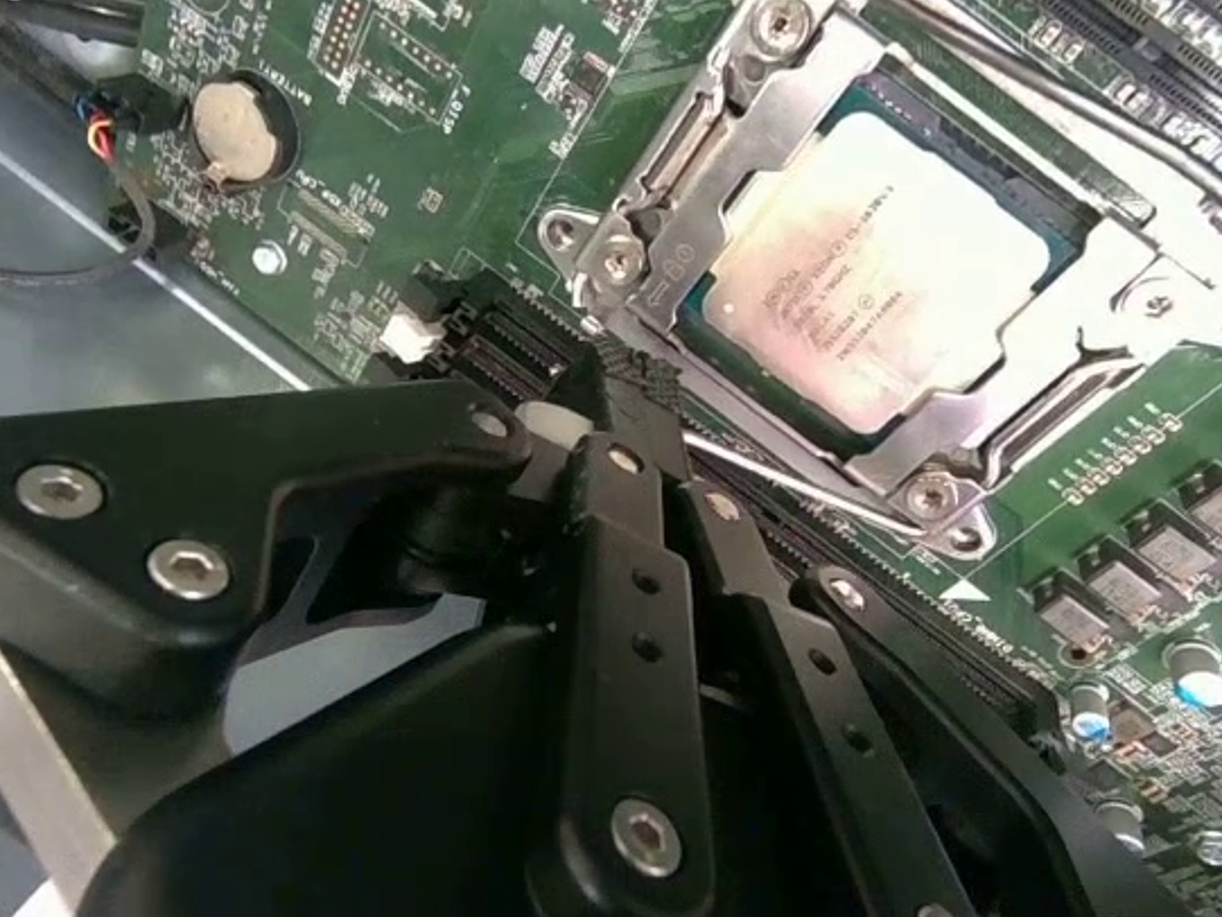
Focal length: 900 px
Prompt: Measure the width of the chip @ (868,306) from the image. A rough figure will do.
Response: Somewhere near 5 cm.

